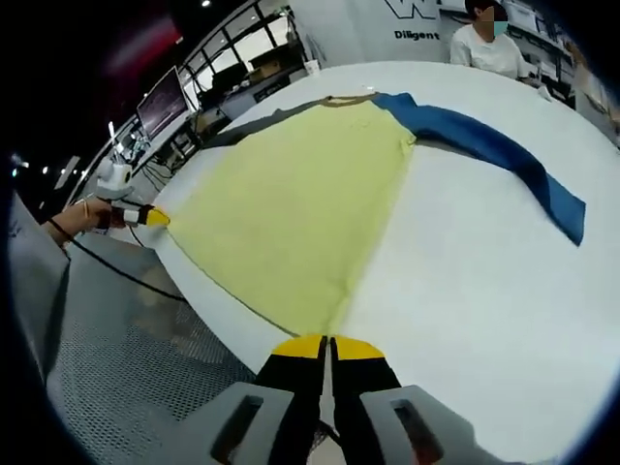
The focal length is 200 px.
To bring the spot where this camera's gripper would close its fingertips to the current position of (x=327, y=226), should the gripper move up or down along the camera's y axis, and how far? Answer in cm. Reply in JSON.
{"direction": "up", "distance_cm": 7.0}

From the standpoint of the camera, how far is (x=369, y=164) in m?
0.234

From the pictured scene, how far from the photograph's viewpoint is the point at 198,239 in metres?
0.256

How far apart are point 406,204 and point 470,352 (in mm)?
160

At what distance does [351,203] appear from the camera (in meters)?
0.207

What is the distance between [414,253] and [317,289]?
9.2 cm

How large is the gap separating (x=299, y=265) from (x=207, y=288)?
120 millimetres

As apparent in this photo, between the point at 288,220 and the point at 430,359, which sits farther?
the point at 288,220

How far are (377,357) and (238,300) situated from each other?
0.490 ft

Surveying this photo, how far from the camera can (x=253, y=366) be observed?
0.468ft

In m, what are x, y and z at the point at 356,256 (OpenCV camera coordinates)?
(0.031, 0.013, 0.175)

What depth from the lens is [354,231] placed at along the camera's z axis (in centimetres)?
18.9

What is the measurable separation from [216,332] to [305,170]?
0.729 ft

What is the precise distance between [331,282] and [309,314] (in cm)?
3.2

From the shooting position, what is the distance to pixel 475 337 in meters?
0.109

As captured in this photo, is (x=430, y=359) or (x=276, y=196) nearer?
(x=430, y=359)

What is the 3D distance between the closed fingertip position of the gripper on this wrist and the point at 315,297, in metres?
0.038

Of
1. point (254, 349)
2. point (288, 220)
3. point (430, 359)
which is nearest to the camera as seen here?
point (430, 359)

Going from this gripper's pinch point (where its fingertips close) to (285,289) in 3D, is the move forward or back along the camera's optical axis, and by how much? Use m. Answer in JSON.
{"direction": "forward", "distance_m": 0.046}

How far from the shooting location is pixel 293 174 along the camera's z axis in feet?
0.855

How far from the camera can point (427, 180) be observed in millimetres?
221

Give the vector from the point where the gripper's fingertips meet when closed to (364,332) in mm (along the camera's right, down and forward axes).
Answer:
(23, 13, 14)

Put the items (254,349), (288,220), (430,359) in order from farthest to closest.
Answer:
(288,220) → (254,349) → (430,359)

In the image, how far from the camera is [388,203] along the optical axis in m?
0.201

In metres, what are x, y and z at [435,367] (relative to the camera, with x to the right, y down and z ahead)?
(0.082, 0.090, 0.108)

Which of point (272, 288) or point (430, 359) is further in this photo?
point (272, 288)

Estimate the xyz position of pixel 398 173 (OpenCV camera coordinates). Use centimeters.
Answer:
(9.3, -8.0, 21.9)
